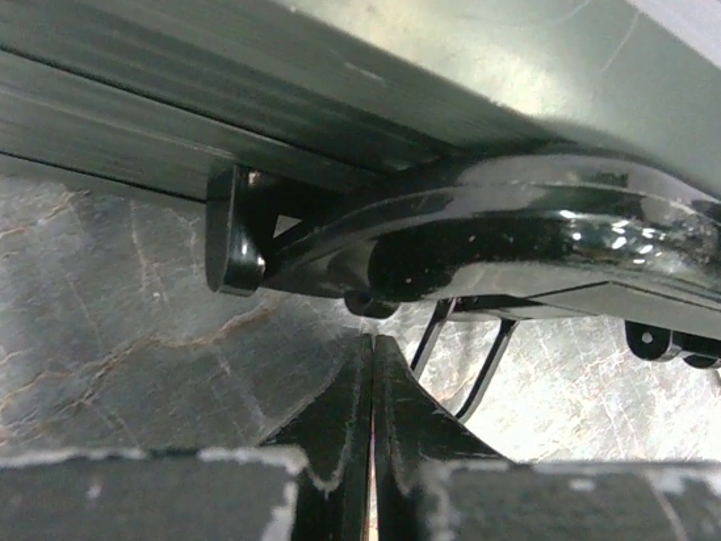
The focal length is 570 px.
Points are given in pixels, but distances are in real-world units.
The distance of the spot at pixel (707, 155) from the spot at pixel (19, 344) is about 0.124 m.
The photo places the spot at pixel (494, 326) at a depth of 0.181 m.
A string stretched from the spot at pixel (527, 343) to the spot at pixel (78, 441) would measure 0.134 m.
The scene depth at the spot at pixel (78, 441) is 0.116 m.
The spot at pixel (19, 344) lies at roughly 0.113 m from the camera.
